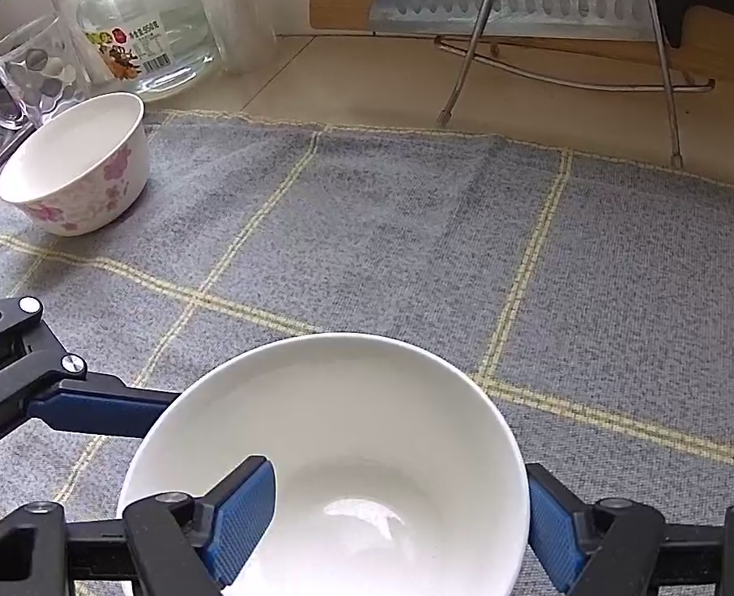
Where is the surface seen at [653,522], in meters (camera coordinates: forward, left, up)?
(0.082, -0.044, -0.035)

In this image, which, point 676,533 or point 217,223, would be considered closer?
point 676,533

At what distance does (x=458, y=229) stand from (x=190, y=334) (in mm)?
143

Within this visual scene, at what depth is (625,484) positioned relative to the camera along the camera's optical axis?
20.0 cm

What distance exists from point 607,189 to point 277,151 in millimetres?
197

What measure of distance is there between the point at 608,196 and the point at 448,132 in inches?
4.26

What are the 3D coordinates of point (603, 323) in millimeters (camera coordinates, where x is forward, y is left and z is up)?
(247, -102, -10)

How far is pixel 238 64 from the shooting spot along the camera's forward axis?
46.5 cm

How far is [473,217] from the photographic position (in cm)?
30.3

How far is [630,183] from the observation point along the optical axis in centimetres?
29.8

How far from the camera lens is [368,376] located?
0.16m

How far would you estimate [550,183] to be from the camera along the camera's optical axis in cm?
30.9

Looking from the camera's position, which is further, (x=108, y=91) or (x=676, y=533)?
(x=108, y=91)

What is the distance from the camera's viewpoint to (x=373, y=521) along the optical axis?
155mm

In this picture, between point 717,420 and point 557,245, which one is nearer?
point 717,420

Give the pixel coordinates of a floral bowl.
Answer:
(80, 175)

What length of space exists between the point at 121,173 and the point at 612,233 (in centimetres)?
27.8

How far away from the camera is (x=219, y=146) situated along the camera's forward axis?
38.8cm
